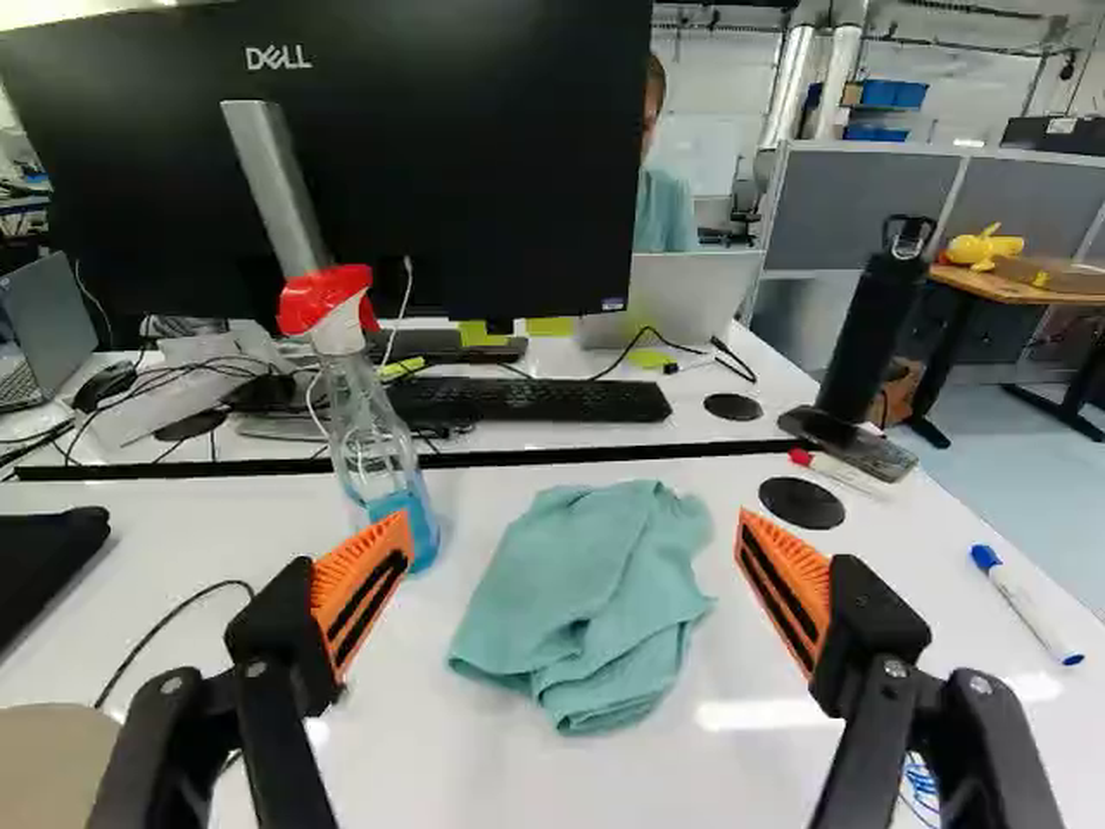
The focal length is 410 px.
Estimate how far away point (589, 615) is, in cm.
31.6
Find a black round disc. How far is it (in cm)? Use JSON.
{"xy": [800, 501], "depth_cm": 47.5}
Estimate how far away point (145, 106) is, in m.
0.423
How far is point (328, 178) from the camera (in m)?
0.486
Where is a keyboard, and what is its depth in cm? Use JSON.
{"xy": [420, 398], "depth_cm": 61.6}
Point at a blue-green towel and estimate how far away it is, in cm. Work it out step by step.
Pixel: (584, 605)
Opposite edges: (498, 549), (687, 643)
Span in pixels = √((687 - 498)² + (643 - 549)²) = 211 px
Real span ≈ 18.1 cm
Distance from the camera = focal length × real span / span in pixels = 410 × 18.1 / 211 = 35.2 cm
